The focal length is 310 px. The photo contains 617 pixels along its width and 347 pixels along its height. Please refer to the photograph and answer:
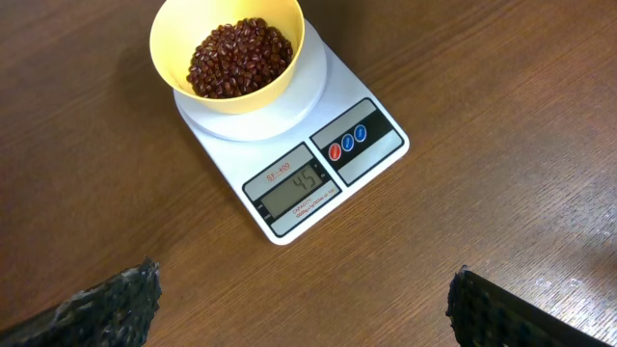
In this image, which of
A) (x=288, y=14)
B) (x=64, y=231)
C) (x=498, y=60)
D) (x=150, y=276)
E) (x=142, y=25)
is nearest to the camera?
(x=150, y=276)

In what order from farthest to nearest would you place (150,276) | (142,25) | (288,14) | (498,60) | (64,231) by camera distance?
1. (142,25)
2. (498,60)
3. (64,231)
4. (288,14)
5. (150,276)

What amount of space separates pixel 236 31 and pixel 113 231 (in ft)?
0.703

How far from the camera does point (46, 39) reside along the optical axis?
1.147ft

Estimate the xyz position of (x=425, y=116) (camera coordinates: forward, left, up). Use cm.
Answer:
(30.6, -11.4, 5.7)

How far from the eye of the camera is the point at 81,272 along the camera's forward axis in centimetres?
27.3

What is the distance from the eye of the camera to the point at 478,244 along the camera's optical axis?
0.270 metres

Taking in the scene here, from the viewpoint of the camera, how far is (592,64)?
1.041 feet

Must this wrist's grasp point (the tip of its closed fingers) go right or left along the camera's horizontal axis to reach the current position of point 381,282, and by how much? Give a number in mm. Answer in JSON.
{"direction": "right", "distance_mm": 62}

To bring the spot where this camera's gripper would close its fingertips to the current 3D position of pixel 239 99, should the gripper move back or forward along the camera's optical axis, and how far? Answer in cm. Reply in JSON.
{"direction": "forward", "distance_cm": 13.0}

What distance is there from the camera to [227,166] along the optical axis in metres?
0.273

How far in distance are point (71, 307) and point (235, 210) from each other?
0.220m

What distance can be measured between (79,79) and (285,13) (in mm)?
239

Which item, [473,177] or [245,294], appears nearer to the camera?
[245,294]

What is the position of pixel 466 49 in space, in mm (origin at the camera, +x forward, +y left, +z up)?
(326, -165, 131)

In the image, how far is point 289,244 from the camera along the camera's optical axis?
27.5cm

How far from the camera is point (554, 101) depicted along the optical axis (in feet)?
1.006

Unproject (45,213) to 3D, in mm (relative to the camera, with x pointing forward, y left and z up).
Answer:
(290, 247, -37)

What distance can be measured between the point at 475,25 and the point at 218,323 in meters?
0.390

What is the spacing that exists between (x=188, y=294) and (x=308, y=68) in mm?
223

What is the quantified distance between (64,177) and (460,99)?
39.6 cm

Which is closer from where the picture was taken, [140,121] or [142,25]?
[140,121]

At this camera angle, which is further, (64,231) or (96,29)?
(96,29)

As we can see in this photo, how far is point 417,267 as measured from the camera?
26.6cm

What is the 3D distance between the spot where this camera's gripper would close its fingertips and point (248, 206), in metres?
0.178

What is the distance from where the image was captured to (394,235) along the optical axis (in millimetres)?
275

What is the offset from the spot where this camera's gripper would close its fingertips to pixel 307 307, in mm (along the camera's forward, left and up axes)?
(165, 1, -78)
